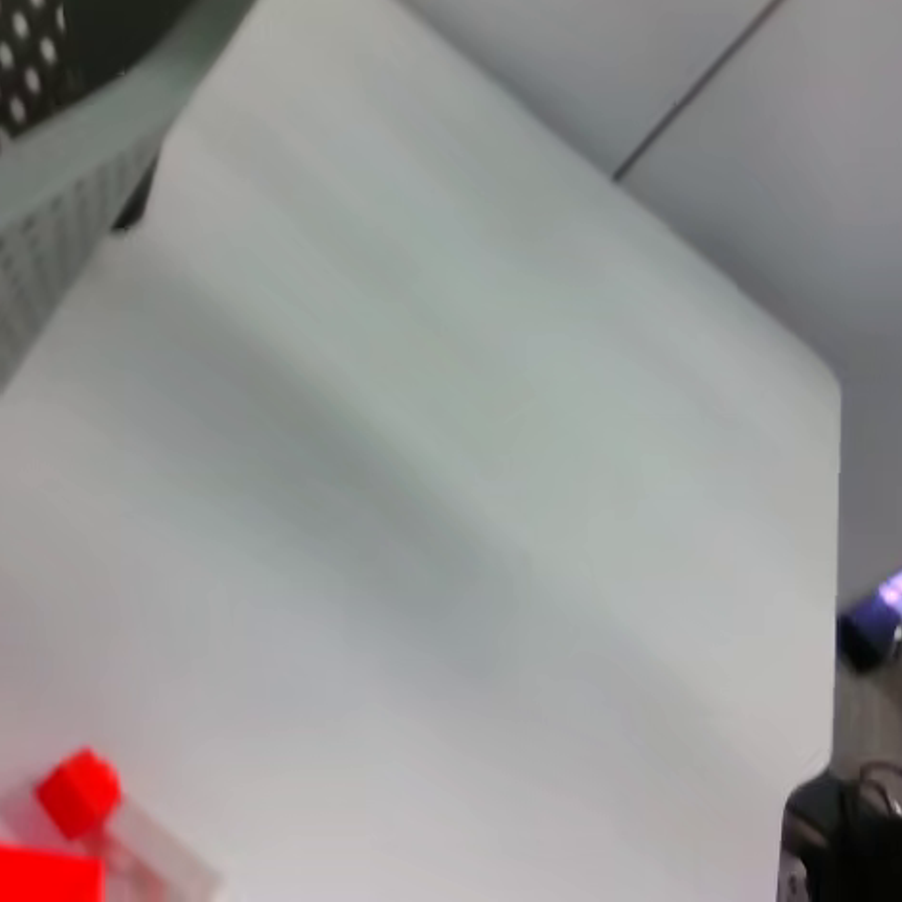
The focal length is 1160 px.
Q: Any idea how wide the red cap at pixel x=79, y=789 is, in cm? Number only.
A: 1.9
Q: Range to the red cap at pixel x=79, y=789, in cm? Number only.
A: 27.7
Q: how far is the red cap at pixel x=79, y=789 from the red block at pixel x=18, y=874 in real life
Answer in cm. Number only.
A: 2.5
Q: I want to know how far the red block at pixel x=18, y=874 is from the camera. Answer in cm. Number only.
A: 25.7
